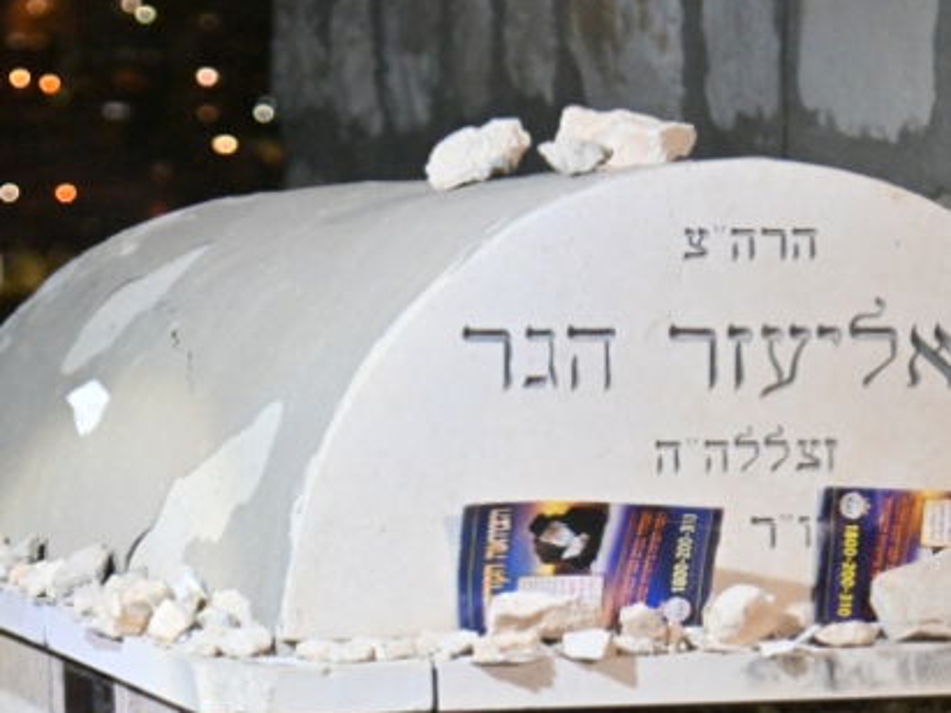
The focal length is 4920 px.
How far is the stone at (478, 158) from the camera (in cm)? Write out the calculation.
Edge pixels: (424, 169), (531, 138)
Physical span ≈ 11.0 cm
Span in the image = √((531 - 424)² + (169 - 138)²) = 111 px
Distance = focal length · physical span / span in the image = 4920 · 11.0 / 111 = 487.6 cm
